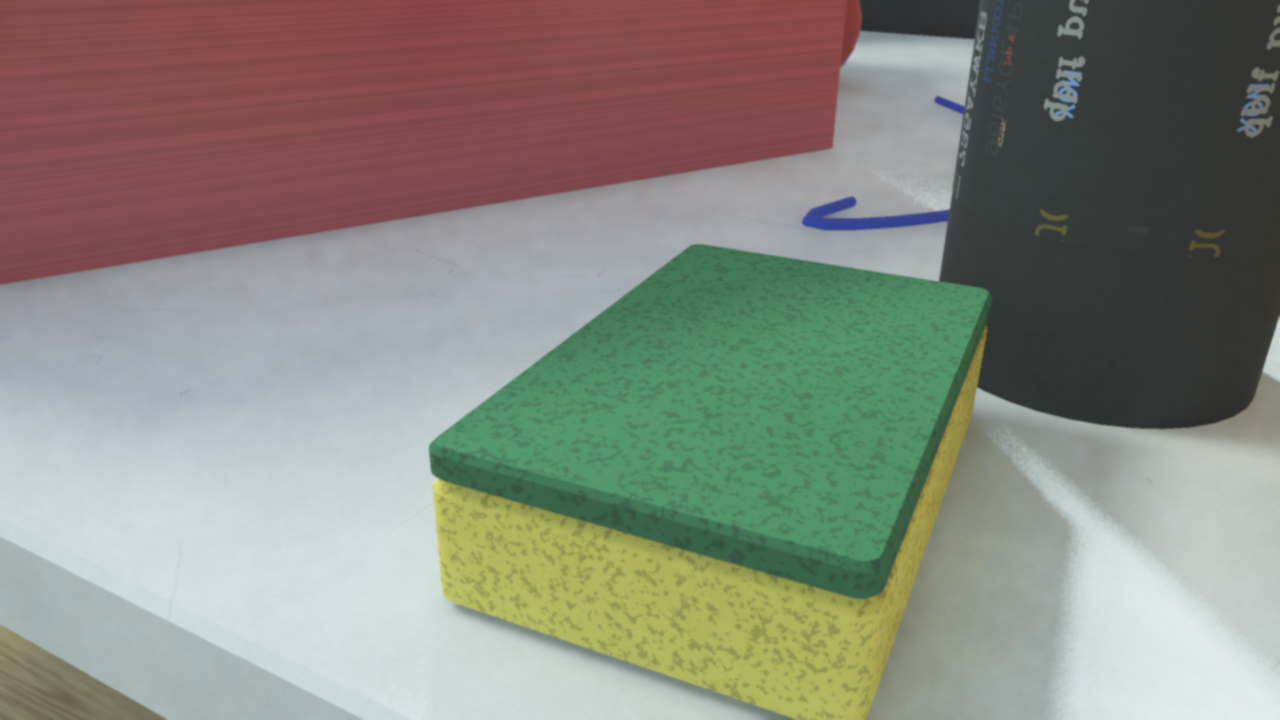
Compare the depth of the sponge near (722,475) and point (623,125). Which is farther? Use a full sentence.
As for the sponge near (722,475) and point (623,125), the farther away is point (623,125).

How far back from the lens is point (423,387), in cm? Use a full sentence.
From the viewpoint of this photo, point (423,387) is 23.1 centimetres away.

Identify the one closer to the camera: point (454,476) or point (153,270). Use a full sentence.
Between point (454,476) and point (153,270), the one closer to the camera is point (454,476).

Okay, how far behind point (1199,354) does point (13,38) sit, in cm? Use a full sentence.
Point (13,38) sits deeper in the scene than point (1199,354), by 5.6 centimetres.

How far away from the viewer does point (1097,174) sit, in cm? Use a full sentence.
Point (1097,174) lies at roughly 19.9 centimetres from the camera.

